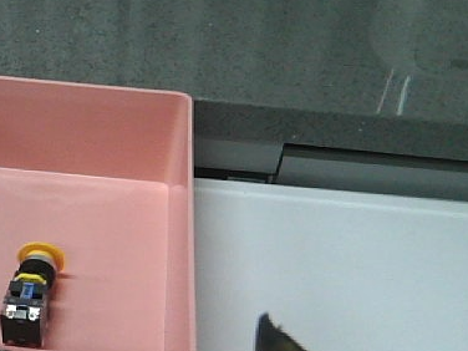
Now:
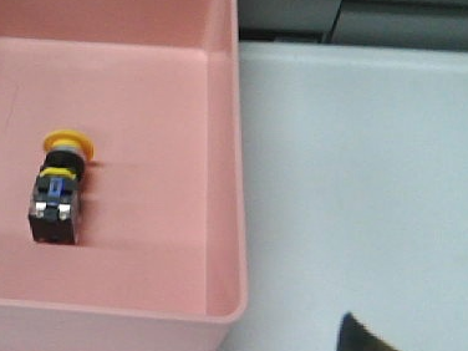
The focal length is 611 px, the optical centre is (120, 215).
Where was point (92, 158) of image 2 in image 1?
[62, 270]
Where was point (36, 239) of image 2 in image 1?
[5, 341]
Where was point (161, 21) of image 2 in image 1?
[128, 157]
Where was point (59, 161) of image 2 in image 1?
[32, 268]
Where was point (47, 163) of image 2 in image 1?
[21, 270]
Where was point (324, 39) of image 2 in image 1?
[270, 179]
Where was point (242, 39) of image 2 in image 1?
[198, 176]
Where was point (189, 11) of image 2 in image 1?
[153, 149]
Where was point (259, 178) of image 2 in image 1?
[213, 293]
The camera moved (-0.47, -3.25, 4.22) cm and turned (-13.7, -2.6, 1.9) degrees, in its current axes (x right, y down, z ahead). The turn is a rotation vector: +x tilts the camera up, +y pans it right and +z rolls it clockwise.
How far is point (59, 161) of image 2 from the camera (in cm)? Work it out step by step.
Same point in image 1: (32, 268)
Lens distortion: small
With the camera's turn undone = (32, 268) rotated by (13.7, 2.6, -1.9) degrees = (59, 124)
Parallax in y = 124 − 161 = -37 px
Pixels from centre = 124 − 215 = -91 px
Depth = (focal length × move down − pixels from centre × move ahead) ÷ parallax = (611 × (-3.25) − (-91) × 4.22) ÷ (-37) = (-1985.75 − (-384.02)) ÷ (-37) = -1601.73 ÷ (-37) = 43.3 cm
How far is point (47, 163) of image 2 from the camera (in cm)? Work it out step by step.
Same point in image 1: (21, 270)
Lens distortion: small
With the camera's turn undone = (21, 270) rotated by (13.7, 2.6, -1.9) degrees = (48, 126)
Parallax in y = 126 − 163 = -37 px
Pixels from centre = 126 − 215 = -89 px
Depth = (focal length × move down − pixels from centre × move ahead) ÷ parallax = (611 × (-3.25) − (-89) × 4.22) ÷ (-37) = (-1985.75 − (-375.58)) ÷ (-37) = -1610.17 ÷ (-37) = 43.5 cm
